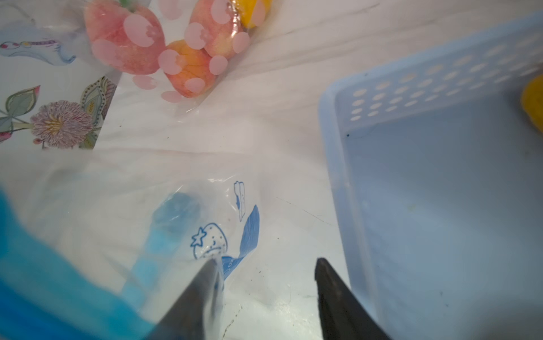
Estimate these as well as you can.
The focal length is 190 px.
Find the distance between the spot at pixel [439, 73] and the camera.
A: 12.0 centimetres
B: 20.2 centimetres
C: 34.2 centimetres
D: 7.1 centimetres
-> A
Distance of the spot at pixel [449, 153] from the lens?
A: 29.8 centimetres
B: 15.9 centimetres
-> B
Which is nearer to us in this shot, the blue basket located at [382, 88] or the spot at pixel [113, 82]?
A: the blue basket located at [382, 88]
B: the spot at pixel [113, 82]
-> A
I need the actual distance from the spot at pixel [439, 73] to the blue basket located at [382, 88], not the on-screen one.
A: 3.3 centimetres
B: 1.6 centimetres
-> A
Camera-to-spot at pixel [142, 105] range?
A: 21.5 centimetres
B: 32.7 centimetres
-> B
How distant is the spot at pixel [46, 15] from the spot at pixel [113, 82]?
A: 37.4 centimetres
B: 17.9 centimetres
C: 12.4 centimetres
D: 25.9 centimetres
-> C
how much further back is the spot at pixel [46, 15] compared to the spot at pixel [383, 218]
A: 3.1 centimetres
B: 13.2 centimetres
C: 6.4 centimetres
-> B
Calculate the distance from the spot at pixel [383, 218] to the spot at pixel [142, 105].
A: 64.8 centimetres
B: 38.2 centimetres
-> B
